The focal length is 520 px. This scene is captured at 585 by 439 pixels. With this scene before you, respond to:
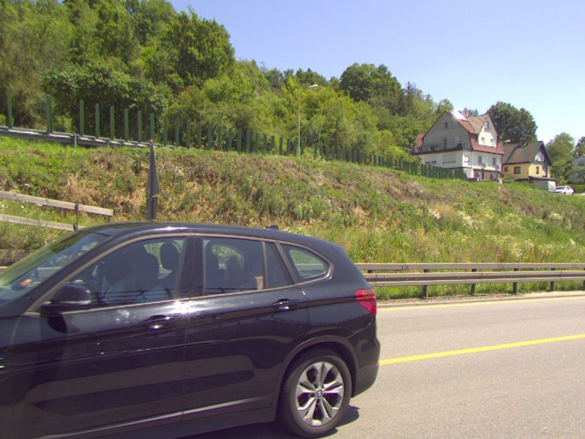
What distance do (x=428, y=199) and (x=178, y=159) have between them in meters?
16.4

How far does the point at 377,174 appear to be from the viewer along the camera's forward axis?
1150 inches

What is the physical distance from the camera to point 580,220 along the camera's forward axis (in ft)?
141

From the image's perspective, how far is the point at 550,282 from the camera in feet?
59.2

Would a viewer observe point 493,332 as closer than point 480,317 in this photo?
Yes

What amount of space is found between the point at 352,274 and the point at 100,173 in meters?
13.9

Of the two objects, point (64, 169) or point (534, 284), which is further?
point (534, 284)

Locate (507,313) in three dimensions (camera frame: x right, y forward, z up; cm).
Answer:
(442, 1103, -187)

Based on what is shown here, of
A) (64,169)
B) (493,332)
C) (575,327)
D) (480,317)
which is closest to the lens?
(493,332)

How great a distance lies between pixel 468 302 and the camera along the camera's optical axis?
502 inches

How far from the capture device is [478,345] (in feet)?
24.9

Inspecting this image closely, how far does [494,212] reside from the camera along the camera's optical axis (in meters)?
32.1

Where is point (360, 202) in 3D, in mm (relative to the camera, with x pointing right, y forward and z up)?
(3054, 24152, 764)

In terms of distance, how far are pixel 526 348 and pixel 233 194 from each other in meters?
13.2

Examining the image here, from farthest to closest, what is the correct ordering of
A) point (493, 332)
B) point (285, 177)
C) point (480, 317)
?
point (285, 177), point (480, 317), point (493, 332)

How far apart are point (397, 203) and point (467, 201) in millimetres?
9475

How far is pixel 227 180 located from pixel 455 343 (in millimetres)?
13510

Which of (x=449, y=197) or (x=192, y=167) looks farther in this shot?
(x=449, y=197)

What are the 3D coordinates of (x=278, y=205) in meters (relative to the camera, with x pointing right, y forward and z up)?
(-0.59, 20.34, 0.52)

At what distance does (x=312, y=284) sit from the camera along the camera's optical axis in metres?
4.78

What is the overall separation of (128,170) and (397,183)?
1647 centimetres

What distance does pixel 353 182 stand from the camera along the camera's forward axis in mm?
26444

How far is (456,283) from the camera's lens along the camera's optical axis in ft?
50.5
